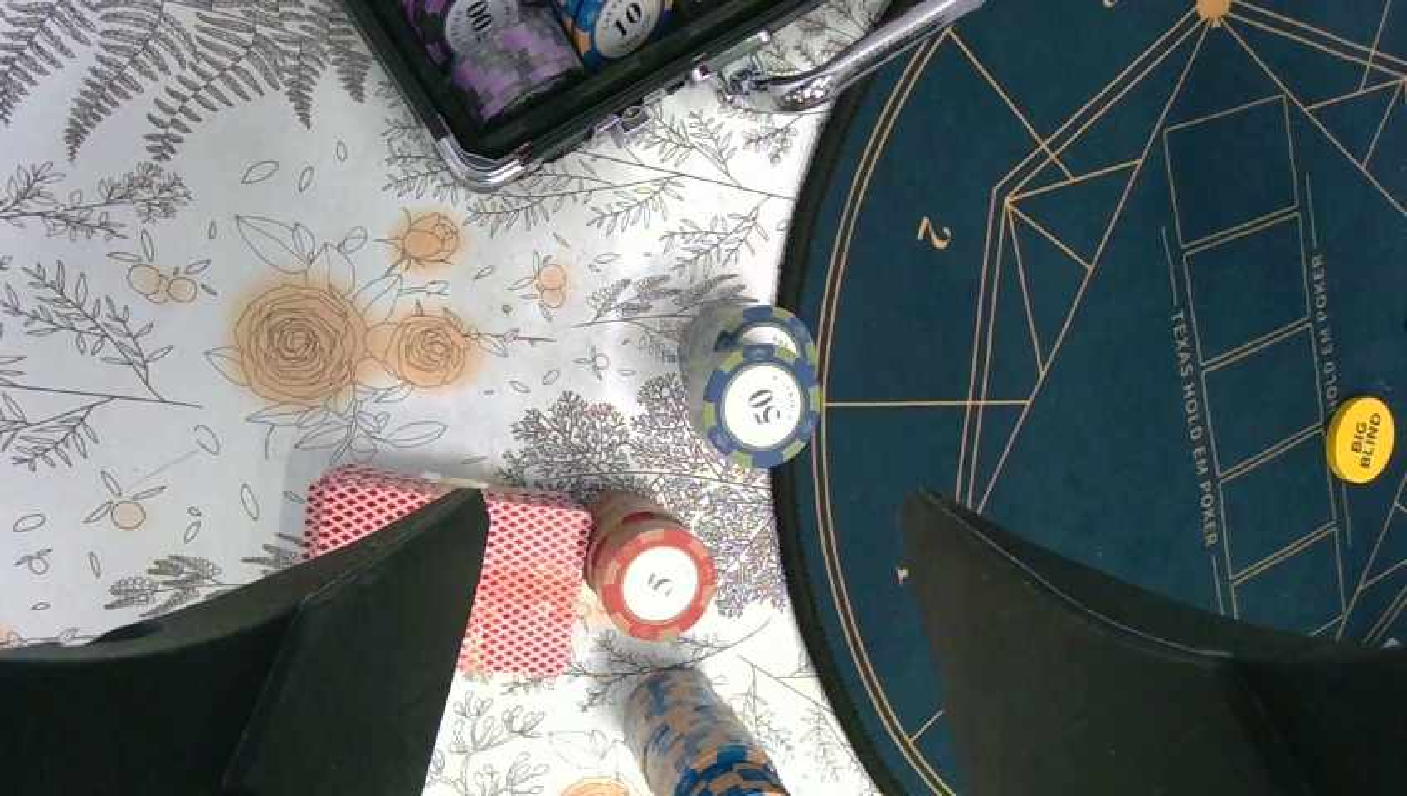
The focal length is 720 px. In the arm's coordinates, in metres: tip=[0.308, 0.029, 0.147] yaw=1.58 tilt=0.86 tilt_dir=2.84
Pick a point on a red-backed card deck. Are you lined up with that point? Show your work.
Red-backed card deck: pixel (364, 498)
Going straight down, the gripper lands at: (586, 430)
Offset right in the picture ≈ -0.077 m
Offset up in the picture ≈ -0.018 m
Picture right, in the arm's axes = (cos(yaw), sin(yaw)) = (cos(1.58), sin(1.58)) = (-0.009, 1.000)
Picture up, in the arm's axes = (-sin(yaw), cos(yaw)) = (-1.000, -0.009)
Move = offset right × picture right + offset up × picture up = -0.077 × (-0.009, 1.000) + (-0.018) × (-1.000, -0.009) = (0.019, -0.077) m
Goal = tip + move = (0.308, 0.029) + (0.019, -0.077) = (0.327, -0.048) m
Length of the move = √(0.019² + (-0.077)²) = 0.079 m
Lined up (within 0.02 m)? 0.079 ≥ 0.02, so no
